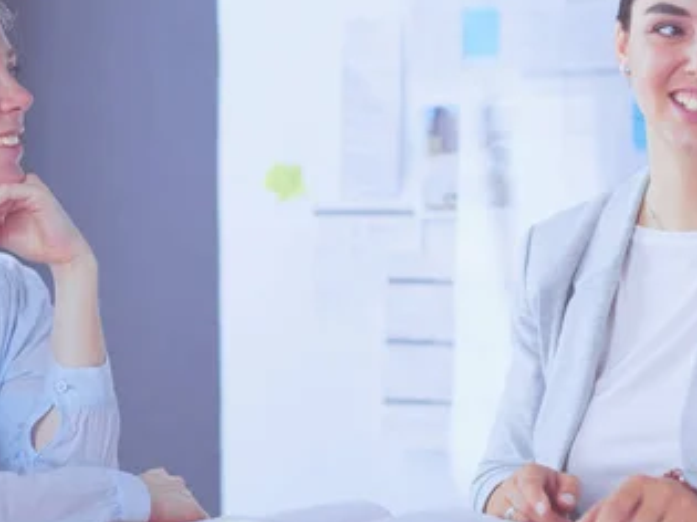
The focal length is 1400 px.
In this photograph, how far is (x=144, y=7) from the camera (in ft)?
10.7

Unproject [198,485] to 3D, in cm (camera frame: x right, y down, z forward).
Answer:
(-34, 51, 315)

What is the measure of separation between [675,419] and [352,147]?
1404 millimetres

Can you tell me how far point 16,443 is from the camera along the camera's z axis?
70.8 inches

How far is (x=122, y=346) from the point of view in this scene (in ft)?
10.6

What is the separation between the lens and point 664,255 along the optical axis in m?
1.92

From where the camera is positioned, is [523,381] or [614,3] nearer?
[523,381]

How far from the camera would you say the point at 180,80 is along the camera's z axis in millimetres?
3216

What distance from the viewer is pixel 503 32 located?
2.96 m

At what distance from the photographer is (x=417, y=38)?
3014 millimetres

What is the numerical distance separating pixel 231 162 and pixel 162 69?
29 cm

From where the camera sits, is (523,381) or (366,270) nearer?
(523,381)

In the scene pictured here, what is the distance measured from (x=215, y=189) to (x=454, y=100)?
58 centimetres

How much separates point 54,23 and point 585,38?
1234 millimetres

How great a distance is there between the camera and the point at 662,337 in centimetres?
186

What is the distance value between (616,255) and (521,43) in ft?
3.71

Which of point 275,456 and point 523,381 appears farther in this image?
point 275,456

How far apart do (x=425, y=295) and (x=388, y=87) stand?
0.45 metres

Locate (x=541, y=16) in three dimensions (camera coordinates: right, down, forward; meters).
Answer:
(0.40, -0.51, 2.95)

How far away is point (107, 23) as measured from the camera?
327 cm

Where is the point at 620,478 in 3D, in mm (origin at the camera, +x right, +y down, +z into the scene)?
(352, 281, 1794)
